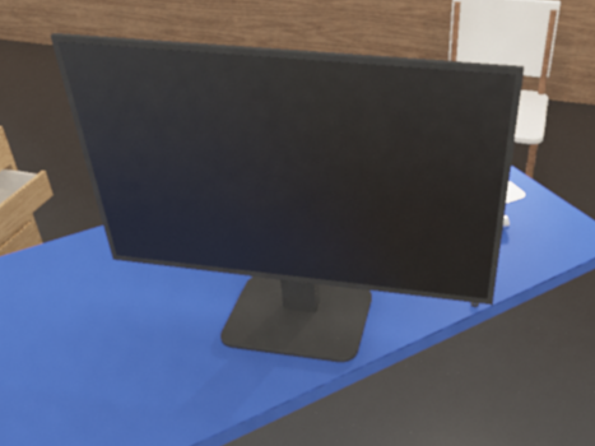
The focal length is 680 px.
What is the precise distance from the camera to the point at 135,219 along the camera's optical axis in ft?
3.566

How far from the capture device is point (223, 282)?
47.76 inches

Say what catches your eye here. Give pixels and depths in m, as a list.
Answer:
- monitor [297,176]: 0.958 m

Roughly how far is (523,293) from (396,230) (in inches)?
12.52

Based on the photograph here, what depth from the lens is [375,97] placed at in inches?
33.65

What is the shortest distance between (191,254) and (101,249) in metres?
0.291

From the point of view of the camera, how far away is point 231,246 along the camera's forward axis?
1.068 m

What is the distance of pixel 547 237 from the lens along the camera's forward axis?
1250 millimetres

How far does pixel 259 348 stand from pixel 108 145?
0.372m

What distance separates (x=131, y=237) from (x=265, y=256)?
21.7cm

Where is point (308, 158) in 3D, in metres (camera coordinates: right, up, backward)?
(0.016, 0.088, -0.935)

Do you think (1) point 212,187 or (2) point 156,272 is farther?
(2) point 156,272

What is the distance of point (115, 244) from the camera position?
1.129 metres

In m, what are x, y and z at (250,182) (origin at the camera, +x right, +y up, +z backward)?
(-0.066, 0.057, -0.986)

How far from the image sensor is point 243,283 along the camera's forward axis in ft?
3.958

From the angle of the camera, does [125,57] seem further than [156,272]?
No

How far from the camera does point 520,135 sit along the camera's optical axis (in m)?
2.499

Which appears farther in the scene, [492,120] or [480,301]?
[480,301]
